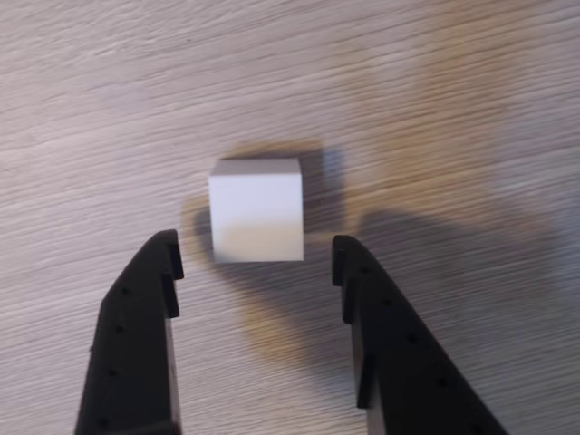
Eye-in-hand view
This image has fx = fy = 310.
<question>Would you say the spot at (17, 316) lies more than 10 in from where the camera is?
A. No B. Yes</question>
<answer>A. No</answer>
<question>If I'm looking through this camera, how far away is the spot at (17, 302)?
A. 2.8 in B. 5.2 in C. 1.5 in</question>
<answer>B. 5.2 in</answer>
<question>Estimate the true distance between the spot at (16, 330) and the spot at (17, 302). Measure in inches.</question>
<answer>0.5 in.</answer>
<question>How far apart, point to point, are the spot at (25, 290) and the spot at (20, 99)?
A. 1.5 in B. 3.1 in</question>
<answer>B. 3.1 in</answer>
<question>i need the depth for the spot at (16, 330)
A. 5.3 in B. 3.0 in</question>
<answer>A. 5.3 in</answer>
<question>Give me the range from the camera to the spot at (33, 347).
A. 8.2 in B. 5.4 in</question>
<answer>B. 5.4 in</answer>
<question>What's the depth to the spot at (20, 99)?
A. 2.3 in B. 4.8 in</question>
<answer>B. 4.8 in</answer>
